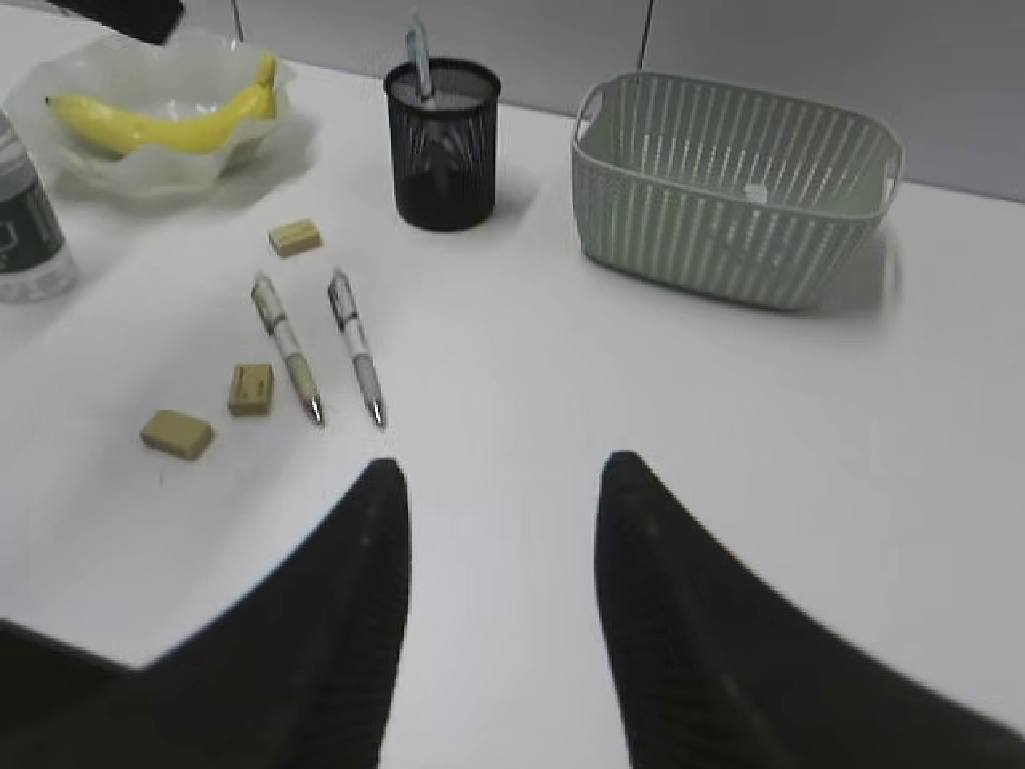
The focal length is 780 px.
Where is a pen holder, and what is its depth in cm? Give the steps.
Pixel: (442, 136)
Endpoints: (442, 58), (442, 229)
Apparent size = 229 - 58 = 171 px
Actual size: about 12.3 cm
Depth = focal length * actual size / apparent size = 780 * 12.3 / 171 = 56.1 cm
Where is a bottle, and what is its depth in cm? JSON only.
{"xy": [37, 268], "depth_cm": 48.5}
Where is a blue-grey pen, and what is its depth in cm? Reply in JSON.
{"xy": [340, 292], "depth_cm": 51.7}
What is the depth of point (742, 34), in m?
0.624
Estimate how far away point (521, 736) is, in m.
0.332
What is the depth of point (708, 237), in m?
0.490
